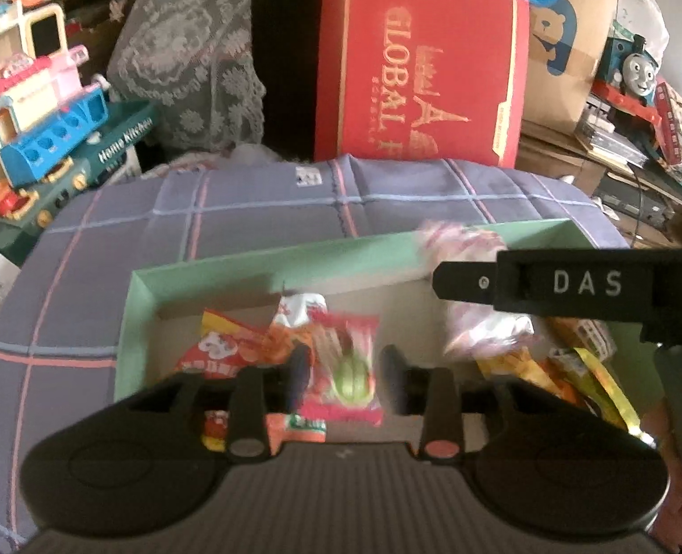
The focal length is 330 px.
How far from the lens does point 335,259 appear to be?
0.233 metres

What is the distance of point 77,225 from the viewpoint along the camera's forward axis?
301 millimetres

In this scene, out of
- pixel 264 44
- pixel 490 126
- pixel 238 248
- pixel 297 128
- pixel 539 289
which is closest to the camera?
pixel 539 289

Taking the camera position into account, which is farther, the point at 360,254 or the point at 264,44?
the point at 264,44

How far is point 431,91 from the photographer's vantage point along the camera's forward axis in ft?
1.430

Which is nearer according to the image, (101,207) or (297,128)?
(101,207)

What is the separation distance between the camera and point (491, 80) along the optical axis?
41.9 cm

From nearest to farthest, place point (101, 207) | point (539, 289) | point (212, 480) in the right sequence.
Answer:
point (212, 480)
point (539, 289)
point (101, 207)

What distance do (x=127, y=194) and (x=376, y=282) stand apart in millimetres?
317

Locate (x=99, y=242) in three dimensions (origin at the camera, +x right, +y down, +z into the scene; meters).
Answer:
(-0.258, -0.035, 0.285)

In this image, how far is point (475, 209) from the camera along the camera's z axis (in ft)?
1.173

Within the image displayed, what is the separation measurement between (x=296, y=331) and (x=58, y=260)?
0.961 feet

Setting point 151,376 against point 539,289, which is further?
point 151,376

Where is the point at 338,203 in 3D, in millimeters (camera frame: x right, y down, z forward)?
(-3, -75, 336)

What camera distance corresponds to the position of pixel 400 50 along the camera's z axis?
0.402 metres

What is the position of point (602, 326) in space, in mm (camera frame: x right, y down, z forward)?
(225, 43, 218)

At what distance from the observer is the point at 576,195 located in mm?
431

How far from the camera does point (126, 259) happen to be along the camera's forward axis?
27.2 centimetres

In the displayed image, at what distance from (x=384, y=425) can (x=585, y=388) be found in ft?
0.487

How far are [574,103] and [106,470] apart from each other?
0.802m

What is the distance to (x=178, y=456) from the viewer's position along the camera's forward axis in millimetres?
53

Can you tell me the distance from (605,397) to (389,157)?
0.437 meters

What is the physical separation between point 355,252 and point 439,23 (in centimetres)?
41.1
